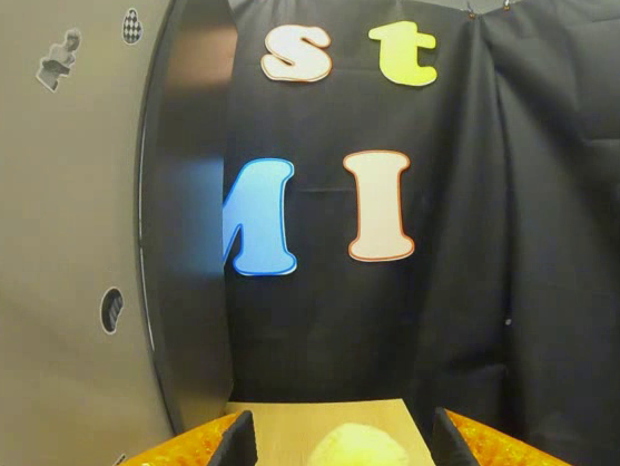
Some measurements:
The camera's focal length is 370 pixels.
1. Estimate the real-world distance between the surface at (464, 269) and the surface at (337, 413). Answer in cm.
Straight line: 47.2 cm.
2. Report the depth value at the surface at (96, 310). Answer in cm.
Close to 24.3 cm.
3. What's the distance from my viewpoint to the surface at (464, 269), in cm?
It's 75.2 cm away.
4. How far away does the surface at (179, 162) sit from the point where this was shot, in cm?
Approximately 40.0 cm.
